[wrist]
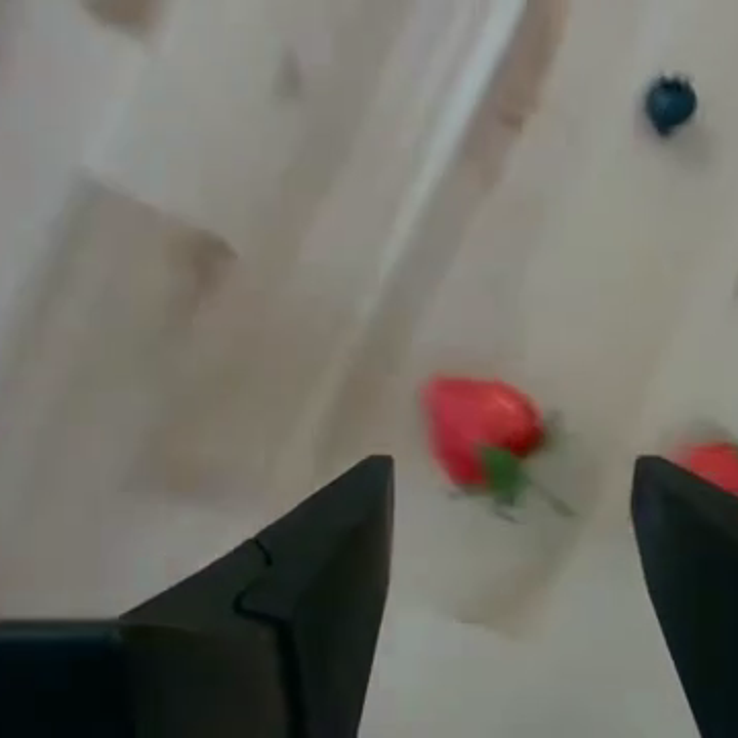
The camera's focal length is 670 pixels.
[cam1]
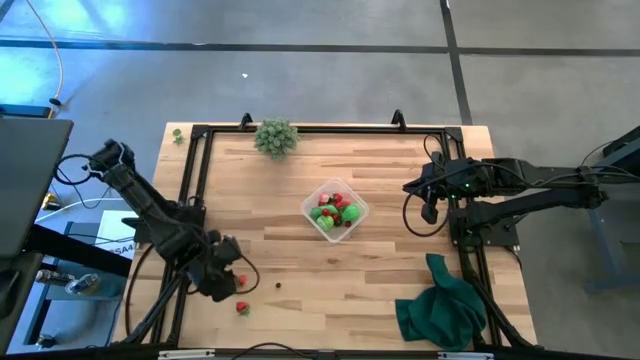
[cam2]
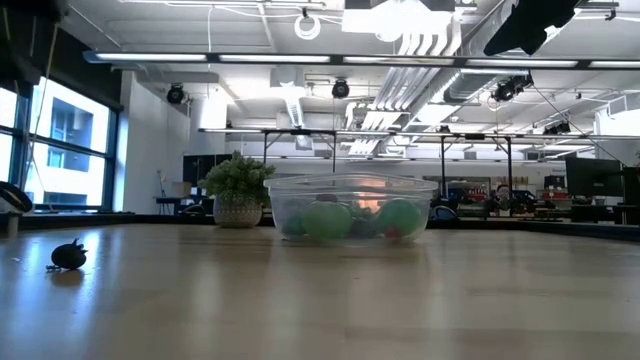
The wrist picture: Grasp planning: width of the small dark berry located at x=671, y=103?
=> 1.7 cm
